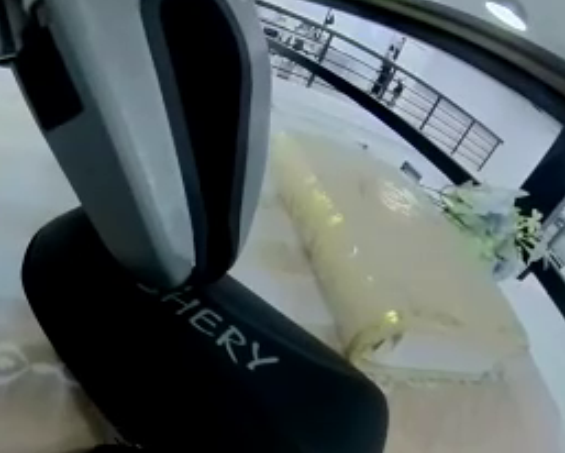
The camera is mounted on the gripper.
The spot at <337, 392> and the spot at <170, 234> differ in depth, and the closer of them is the spot at <170, 234>.
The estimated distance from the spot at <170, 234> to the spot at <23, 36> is 6.3 centimeters.
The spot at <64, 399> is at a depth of 9.1 centimeters.
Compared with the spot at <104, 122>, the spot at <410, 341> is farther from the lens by 11.9 centimeters.
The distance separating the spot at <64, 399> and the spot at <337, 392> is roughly 9.6 centimeters.
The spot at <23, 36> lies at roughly 6.1 centimeters from the camera.
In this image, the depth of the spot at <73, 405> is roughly 9.1 centimeters.
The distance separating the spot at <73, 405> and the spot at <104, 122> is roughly 10.0 centimeters.
